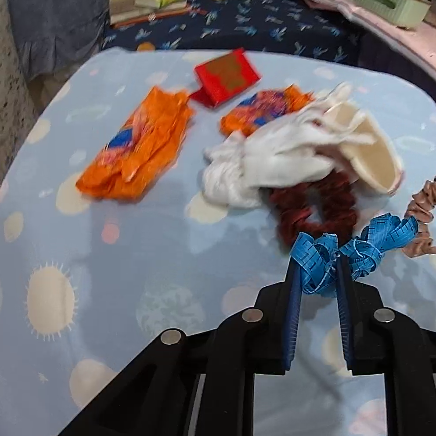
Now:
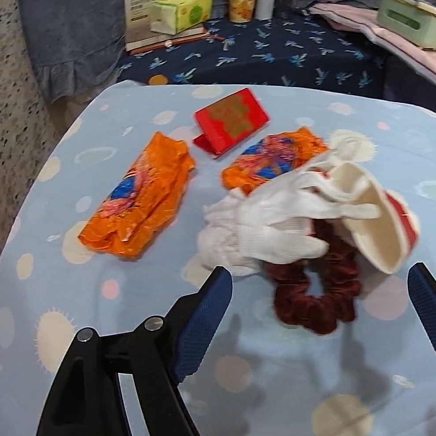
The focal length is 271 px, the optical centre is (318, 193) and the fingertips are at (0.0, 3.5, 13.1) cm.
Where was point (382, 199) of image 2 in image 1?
[377, 130]
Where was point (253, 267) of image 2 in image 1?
[256, 199]
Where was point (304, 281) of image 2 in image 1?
[307, 209]
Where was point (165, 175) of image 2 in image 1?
[165, 123]
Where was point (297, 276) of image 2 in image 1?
[300, 204]
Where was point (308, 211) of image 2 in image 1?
[312, 139]
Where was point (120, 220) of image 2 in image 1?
[124, 161]
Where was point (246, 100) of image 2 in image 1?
[240, 59]
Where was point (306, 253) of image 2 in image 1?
[312, 173]
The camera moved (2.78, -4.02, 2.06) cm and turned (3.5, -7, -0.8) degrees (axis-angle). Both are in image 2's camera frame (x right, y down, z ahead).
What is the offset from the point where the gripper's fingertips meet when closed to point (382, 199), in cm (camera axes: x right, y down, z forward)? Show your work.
Match in image 1: (377, 130)
Lens distortion: small
Corrected for the turn = (377, 130) rotated by (-3.5, 7, 0.8) degrees = (413, 146)
Disparity in y = 146 − 199 = -53 px
Pixels from centre = 146 − 193 = -47 px
Depth = (focal length × move down − pixels from centre × move ahead) ÷ disparity = (271 × (-4.02) − (-47) × 2.06) ÷ (-53) = (-1089.42 − (-96.82)) ÷ (-53) = -992.6 ÷ (-53) = 18.7 cm
Right of the camera ≈ 4.6 cm
Down from the camera ≈ 0.5 cm
Offset = (right, down, depth) − fingertips = (4.6, 0.5, 18.7) − (0.0, 3.5, 13.1) = (4.6, -3.0, 5.6) cm
Is that point where the fingertips would close? no
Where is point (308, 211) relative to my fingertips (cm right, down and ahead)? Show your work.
Match in image 1: (312, 139)
Lens distortion: small
Corrected for the turn = (312, 139) rotated by (-3.5, 7, 0.8) degrees = (346, 156)
Disparity in y = 156 − 211 = -55 px
Pixels from centre = 156 − 193 = -37 px
Depth = (focal length × move down − pixels from centre × move ahead) ÷ disparity = (271 × (-4.02) − (-37) × 2.06) ÷ (-55) = (-1089.42 − (-76.22)) ÷ (-55) = -1013.2 ÷ (-55) = 18.4 cm
Right of the camera = (x − centre x) × depth ÷ focal length = (308 − 318) × 18.4 ÷ 271 = -0.7 cm
Down from the camera = (y − centre y) × depth ÷ focal length = (211 − 193) × 18.4 ÷ 271 = 1.2 cm
Offset = (right, down, depth) − fingertips = (-0.7, 1.2, 18.4) − (0.0, 3.5, 13.1) = (-0.7, -2.3, 5.3) cm
Is that point where the fingertips would close? no
